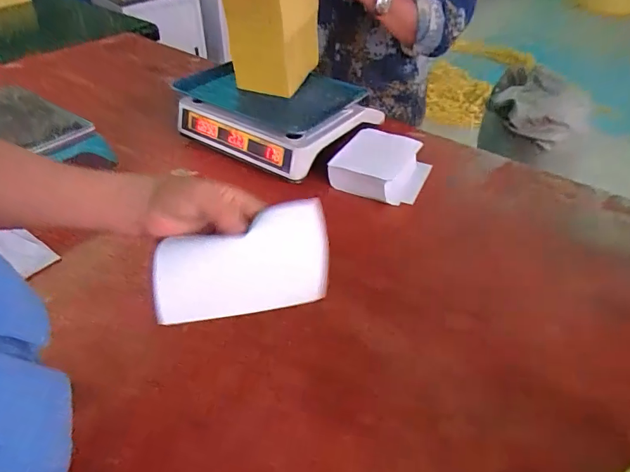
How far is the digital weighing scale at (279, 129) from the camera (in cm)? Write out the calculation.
Edge pixels: (182, 77), (376, 125)
Actual size ≈ 42.2 cm
Size in pixels = √((376 - 182)² + (125 - 77)²) = 200 px
Focal length ≈ 430 px
Depth = focal length · actual size / size in pixels = 430 · 42.2 / 200 = 90.7 cm
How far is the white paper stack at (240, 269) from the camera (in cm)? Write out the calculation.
Edge pixels: (151, 279), (328, 247)
Actual size ≈ 16.5 cm
Size in pixels = √((328 - 151)² + (279 - 247)²) = 180 px
Depth = focal length · actual size / size in pixels = 430 · 16.5 / 180 = 39.4 cm
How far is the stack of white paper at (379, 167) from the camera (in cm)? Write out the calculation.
Edge pixels: (334, 155), (425, 180)
Actual size ≈ 17.7 cm
Size in pixels = √((425 - 334)² + (180 - 155)²) = 94 px
Depth = focal length · actual size / size in pixels = 430 · 17.7 / 94 = 81.0 cm
